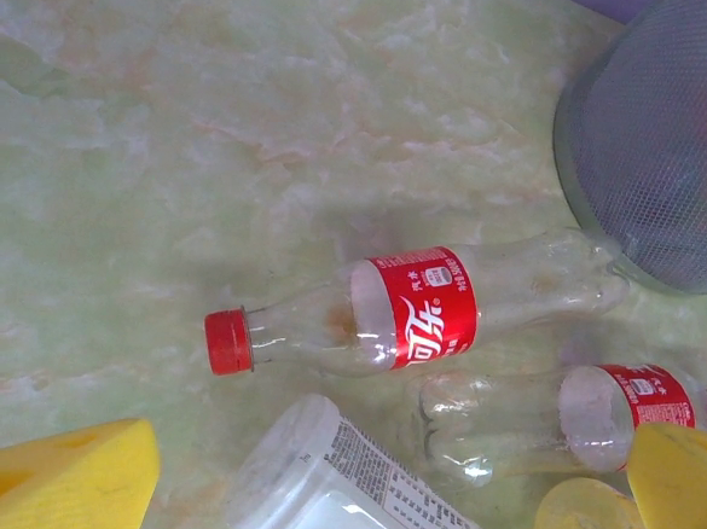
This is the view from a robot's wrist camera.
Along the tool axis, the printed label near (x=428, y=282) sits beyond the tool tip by 13.4cm.
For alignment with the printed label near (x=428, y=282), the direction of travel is right.
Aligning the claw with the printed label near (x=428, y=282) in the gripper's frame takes 1.7cm right and 4.9cm down.
